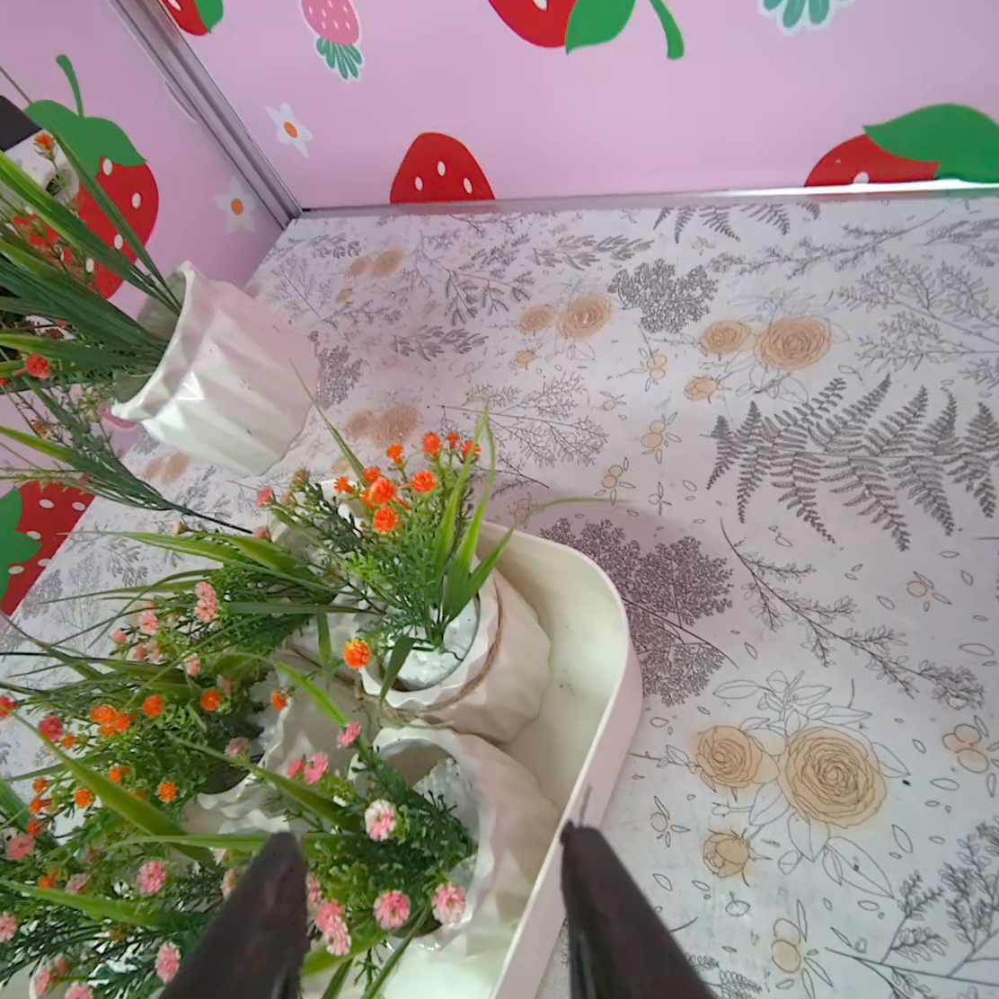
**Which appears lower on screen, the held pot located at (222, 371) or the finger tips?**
The finger tips are lower in the picture.

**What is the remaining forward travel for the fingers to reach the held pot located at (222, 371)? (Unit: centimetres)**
Ignoring sideways offset, the held pot located at (222, 371) is ahead of the fingertips along the gripper's pointing direction by 22.4 centimetres.

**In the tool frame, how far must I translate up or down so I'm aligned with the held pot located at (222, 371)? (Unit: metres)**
For the arm to point straight at the held pot located at (222, 371), its up/down shift in the end effector's frame is 0.021 metres up.

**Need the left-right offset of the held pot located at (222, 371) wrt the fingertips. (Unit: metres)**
Measured sideways from the fingers, the position of the held pot located at (222, 371) is 0.100 metres left.

